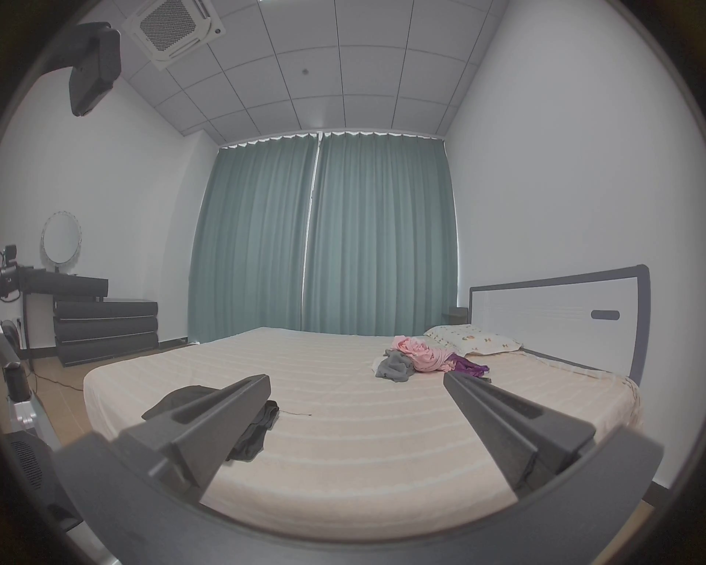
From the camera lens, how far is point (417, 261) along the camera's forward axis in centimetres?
196.6

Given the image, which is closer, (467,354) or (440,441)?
(440,441)

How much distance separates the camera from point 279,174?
211.0cm

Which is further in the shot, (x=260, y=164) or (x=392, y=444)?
(x=260, y=164)

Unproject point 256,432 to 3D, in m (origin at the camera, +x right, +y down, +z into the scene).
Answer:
(-0.218, 0.338, 0.334)

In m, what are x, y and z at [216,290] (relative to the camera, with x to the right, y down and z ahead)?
(-1.678, 0.088, 2.047)

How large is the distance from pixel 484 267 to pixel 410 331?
0.95 meters

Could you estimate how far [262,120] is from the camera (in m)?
1.85

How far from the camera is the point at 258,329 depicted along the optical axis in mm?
1582

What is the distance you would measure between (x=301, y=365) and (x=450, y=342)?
0.95m

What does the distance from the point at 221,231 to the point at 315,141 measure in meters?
1.69

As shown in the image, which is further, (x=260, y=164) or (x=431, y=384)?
(x=260, y=164)

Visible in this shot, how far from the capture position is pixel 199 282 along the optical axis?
2.06 m

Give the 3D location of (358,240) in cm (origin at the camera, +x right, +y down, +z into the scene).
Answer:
(6.0, -45.7, 199.3)

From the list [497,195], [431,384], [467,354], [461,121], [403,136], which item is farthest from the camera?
[403,136]

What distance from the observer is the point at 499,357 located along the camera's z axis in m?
0.88

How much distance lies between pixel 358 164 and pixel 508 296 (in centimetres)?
208.4

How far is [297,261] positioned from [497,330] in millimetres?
1946

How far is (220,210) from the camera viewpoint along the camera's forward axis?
6.996 ft

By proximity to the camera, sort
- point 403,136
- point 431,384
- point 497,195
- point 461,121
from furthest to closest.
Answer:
point 403,136 > point 461,121 > point 497,195 > point 431,384

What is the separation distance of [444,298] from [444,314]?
17.5 cm

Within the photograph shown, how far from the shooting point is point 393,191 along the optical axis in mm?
2031

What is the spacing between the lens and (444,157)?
6.757ft
